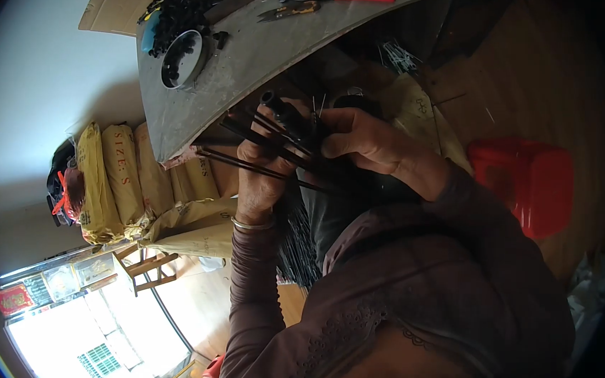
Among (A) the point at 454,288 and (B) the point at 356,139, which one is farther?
(B) the point at 356,139

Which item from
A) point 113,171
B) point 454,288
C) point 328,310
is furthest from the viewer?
point 113,171

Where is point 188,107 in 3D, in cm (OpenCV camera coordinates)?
(-23.9, -17.2, 39.7)

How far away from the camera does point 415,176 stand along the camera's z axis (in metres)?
0.25

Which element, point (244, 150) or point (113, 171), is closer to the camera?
point (244, 150)

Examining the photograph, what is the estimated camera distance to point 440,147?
0.92 metres

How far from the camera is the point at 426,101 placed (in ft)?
2.94

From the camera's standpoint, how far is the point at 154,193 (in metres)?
0.97

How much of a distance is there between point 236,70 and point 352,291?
398 mm

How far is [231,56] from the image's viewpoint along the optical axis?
13.71 inches

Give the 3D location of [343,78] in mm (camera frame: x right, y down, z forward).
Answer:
(211, -544, 980)

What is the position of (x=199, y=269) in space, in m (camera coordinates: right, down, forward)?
(-0.894, 0.711, 1.681)

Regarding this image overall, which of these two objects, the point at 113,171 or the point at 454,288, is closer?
the point at 454,288

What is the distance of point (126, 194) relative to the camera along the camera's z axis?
85.2 cm

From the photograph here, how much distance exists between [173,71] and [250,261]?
459 millimetres

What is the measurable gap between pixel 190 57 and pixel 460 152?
1130mm

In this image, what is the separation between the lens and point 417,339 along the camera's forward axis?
13.3 centimetres

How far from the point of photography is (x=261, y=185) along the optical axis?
22.8 centimetres

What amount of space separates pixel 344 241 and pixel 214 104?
1.192ft

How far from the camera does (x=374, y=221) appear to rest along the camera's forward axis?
14.62 inches

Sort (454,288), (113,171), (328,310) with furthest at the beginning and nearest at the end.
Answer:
(113,171) → (328,310) → (454,288)

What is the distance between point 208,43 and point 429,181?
482 millimetres

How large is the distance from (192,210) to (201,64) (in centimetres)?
87.9
